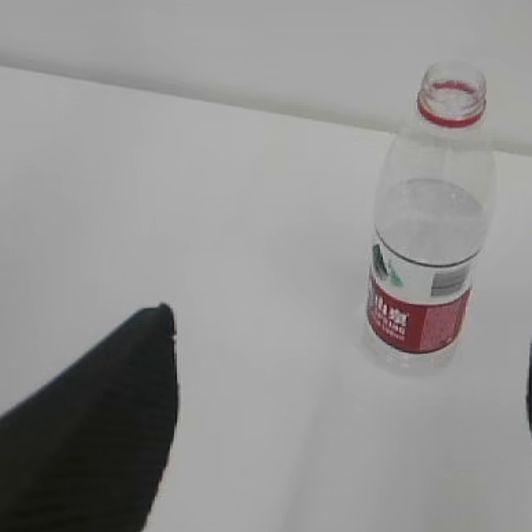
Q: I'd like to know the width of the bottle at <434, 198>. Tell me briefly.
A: Around 61 mm across.
